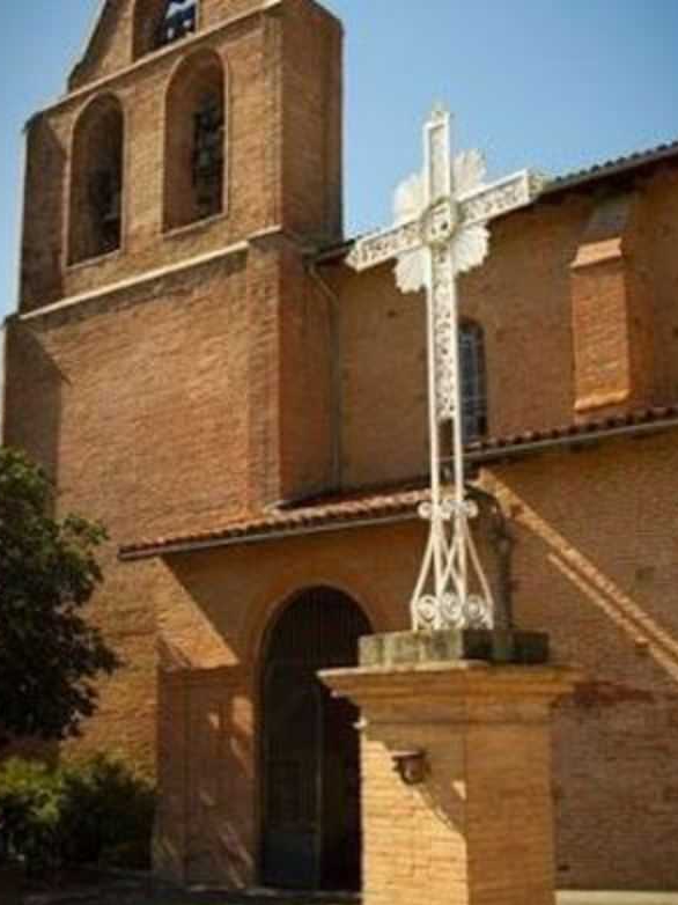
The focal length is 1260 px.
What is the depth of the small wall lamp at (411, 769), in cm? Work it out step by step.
Edge pixels: (392, 766), (428, 766)
Actual size ≈ 18.9 cm
Apparent size = 428 − 392 = 36 px
Depth = focal length × actual size / apparent size = 1260 × 18.9 / 36 = 661.5 cm
